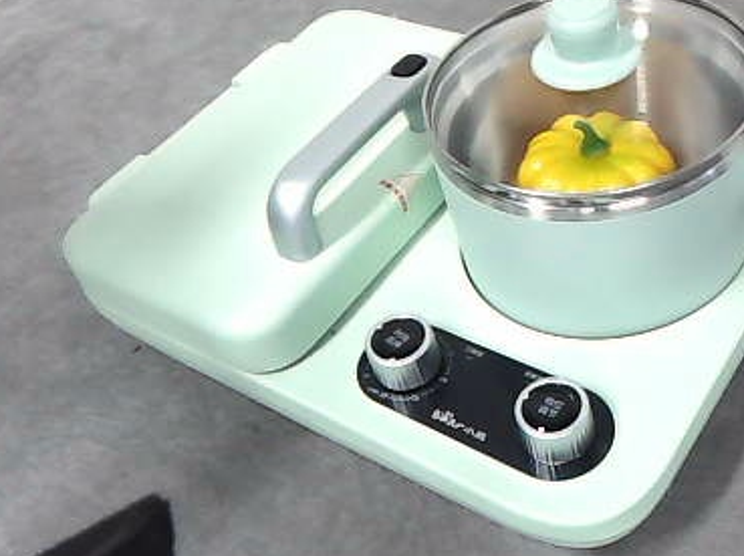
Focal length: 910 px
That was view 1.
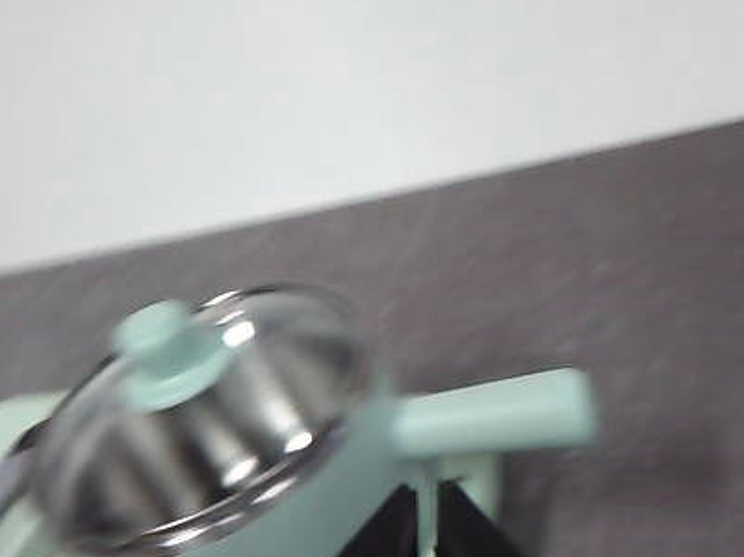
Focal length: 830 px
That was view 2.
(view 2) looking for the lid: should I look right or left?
Left
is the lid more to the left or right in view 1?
Right
